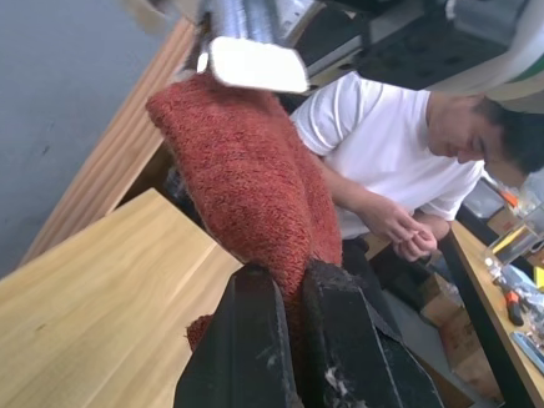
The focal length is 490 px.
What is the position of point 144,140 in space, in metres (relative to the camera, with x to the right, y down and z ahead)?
(-0.116, -0.057, 0.437)

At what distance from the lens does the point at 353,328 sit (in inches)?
2.76

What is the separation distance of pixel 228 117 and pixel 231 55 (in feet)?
0.053

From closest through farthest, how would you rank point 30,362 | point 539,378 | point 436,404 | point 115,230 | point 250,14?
point 436,404
point 250,14
point 30,362
point 115,230
point 539,378

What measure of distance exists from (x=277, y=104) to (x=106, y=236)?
13.17 inches

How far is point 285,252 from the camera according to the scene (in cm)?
9.0

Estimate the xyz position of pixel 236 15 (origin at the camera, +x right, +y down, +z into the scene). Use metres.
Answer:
(-0.009, -0.045, 0.117)

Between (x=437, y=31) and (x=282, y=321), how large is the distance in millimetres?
107

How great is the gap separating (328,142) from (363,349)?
94.6 centimetres

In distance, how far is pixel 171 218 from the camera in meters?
0.522

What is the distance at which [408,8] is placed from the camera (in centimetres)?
13.9

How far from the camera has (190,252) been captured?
0.496 m

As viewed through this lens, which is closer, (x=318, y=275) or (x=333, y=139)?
(x=318, y=275)

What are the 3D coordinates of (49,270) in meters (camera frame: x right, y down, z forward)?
(-0.162, 0.048, 0.344)

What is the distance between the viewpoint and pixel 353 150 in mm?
999

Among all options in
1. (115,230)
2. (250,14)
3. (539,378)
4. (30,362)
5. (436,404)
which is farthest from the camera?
(539,378)

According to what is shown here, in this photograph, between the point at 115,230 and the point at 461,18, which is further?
the point at 115,230

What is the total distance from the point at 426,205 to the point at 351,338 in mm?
1082

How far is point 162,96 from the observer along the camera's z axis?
0.108m

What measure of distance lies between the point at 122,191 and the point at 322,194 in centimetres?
35.9

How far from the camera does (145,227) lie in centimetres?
47.4

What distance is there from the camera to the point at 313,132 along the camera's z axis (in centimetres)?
98.8
